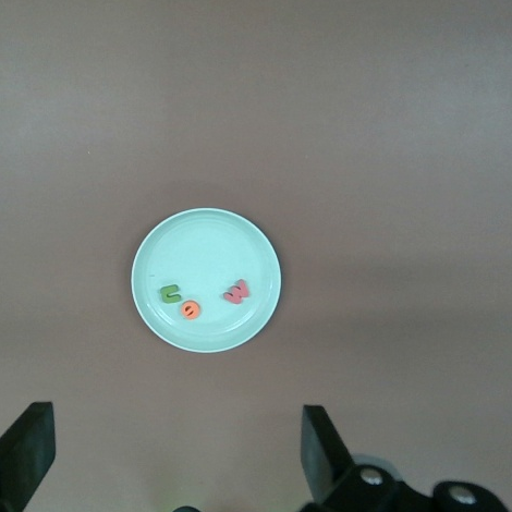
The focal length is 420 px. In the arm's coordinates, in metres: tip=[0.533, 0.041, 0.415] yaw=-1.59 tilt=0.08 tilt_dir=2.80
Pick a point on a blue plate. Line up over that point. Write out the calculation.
Blue plate: pixel (200, 251)
Going straight down, the gripper lands at: (206, 247)
Offset right in the image ≈ -0.007 m
Offset up in the image ≈ -0.005 m
Image right, in the arm's axes = (cos(yaw), sin(yaw)) = (cos(-1.59), sin(-1.59)) = (-0.019, -1.000)
Image up, in the arm's axes = (-sin(yaw), cos(yaw)) = (1.000, -0.019)
Move = offset right × image right + offset up × image up = -0.007 × (-0.019, -1.000) + (-0.005) × (1.000, -0.019) = (-0.005, 0.007) m
Target = tip + move = (0.533, 0.041) + (-0.005, 0.007) = (0.528, 0.048) m
Length of the move = √((-0.005)² + 0.007²) = 0.009 m
Lined up before the move (within 0.02 m)? 0.009 < 0.02, so yes
